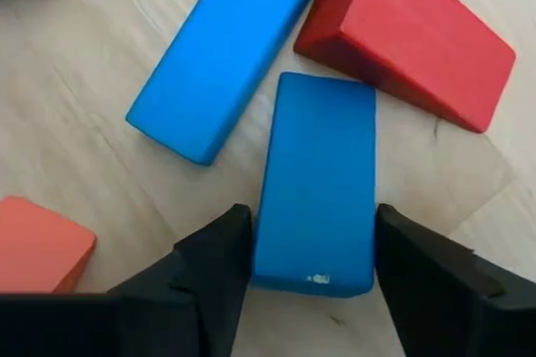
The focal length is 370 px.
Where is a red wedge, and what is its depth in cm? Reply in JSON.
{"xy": [407, 34], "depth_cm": 9.4}
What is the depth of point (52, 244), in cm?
10.0
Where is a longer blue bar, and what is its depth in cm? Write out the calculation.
Position in the image: (236, 46)
Endpoints: (192, 10), (273, 60)
Span in pixels = √((273 - 192)² + (60 - 10)²) = 95 px
Physical span ≈ 2.5 cm
Distance = focal length · physical span / span in pixels = 370 · 2.5 / 95 = 9.7 cm
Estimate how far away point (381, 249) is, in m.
0.096
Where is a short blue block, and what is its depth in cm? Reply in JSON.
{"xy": [319, 181], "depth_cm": 9.6}
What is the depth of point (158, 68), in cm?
9.5
